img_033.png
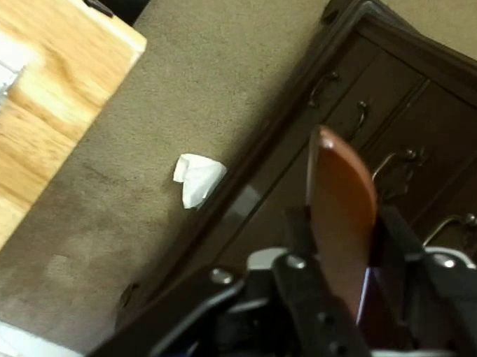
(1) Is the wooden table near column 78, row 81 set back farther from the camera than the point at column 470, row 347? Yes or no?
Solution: yes
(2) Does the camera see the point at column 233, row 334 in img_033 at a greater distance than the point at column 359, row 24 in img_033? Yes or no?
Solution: no
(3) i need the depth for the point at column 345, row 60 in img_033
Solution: ~34.4 inches
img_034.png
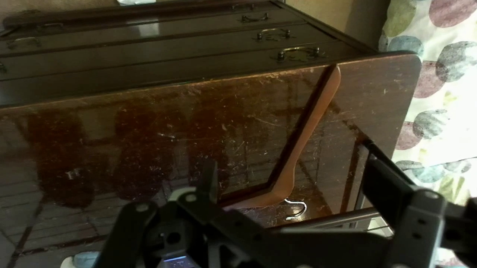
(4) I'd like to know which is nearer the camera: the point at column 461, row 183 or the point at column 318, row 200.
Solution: the point at column 318, row 200
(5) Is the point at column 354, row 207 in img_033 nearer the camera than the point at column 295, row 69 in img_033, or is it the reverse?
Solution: the point at column 354, row 207 in img_033
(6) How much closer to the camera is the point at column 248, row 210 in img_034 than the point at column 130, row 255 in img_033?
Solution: 27.0 inches
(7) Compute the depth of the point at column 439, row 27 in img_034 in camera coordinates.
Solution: ~35.3 inches
